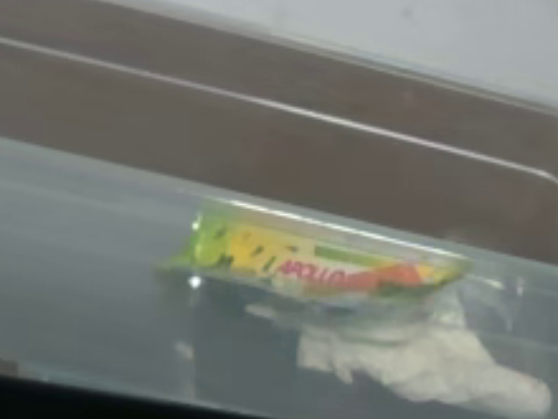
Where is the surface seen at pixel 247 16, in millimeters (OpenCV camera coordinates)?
(-20, -137, 594)

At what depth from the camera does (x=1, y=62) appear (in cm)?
38.0

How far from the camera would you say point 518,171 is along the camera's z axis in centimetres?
36.2

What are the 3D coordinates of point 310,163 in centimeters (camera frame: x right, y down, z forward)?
(1.6, -2.1, 38.4)

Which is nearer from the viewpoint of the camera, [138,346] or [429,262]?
[429,262]

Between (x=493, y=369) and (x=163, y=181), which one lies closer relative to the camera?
(x=163, y=181)

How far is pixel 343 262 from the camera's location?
0.845 ft

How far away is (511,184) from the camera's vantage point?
1.204 feet

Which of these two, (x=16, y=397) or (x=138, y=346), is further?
(x=138, y=346)

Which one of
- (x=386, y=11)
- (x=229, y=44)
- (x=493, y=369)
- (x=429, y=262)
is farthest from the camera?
(x=386, y=11)

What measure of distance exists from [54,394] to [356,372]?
0.318 ft

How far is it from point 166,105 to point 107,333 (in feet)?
0.410

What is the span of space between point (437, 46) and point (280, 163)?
0.248 metres

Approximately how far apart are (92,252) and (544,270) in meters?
0.141

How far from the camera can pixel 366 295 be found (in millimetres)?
265

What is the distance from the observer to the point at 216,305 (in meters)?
0.276

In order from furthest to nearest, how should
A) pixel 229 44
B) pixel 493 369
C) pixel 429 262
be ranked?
pixel 229 44 → pixel 493 369 → pixel 429 262

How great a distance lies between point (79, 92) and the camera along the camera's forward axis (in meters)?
0.383

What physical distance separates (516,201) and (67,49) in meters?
0.210

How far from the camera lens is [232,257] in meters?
0.264

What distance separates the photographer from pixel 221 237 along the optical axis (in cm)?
25.9

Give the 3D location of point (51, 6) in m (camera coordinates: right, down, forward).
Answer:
(-0.094, -0.086, 0.365)
